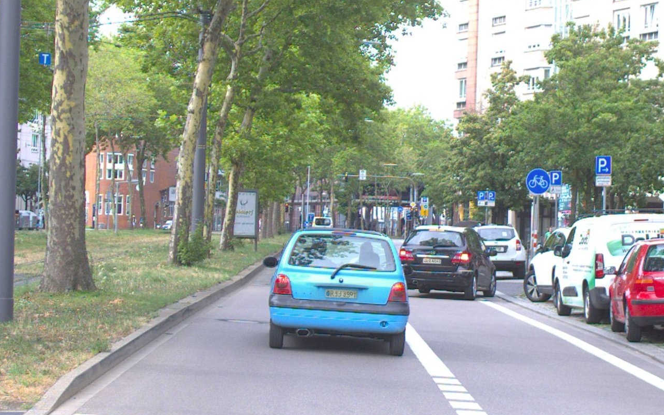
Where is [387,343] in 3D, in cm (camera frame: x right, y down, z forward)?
(63, 151, 2003)

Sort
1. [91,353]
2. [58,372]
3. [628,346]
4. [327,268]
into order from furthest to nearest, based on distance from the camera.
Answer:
1. [628,346]
2. [327,268]
3. [91,353]
4. [58,372]

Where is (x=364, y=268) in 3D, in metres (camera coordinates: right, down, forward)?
(0.35, 0.66, 19.48)

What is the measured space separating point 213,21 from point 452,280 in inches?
755

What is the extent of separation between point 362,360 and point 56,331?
333 centimetres

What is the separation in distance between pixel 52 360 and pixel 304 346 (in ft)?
18.4

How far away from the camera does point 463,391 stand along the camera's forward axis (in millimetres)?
16815

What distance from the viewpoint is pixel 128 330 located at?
780 inches

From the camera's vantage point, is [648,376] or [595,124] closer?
[648,376]

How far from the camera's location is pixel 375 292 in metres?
19.4

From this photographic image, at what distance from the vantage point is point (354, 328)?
1929 centimetres

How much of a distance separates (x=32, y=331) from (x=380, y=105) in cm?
5819

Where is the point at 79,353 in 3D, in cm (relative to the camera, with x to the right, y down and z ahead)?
(-237, 136, 1673)

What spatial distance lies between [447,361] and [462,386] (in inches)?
114

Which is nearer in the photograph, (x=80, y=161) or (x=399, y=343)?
(x=399, y=343)

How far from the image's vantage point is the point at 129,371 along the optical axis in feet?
54.4

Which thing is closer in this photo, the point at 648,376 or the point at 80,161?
the point at 648,376

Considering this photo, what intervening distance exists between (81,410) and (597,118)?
44471mm

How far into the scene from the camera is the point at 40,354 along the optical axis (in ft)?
53.3

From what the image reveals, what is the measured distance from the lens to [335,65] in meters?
74.1

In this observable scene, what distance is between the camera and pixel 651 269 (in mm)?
24697

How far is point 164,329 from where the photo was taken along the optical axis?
20.4 metres

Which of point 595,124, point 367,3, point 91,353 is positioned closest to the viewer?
point 91,353
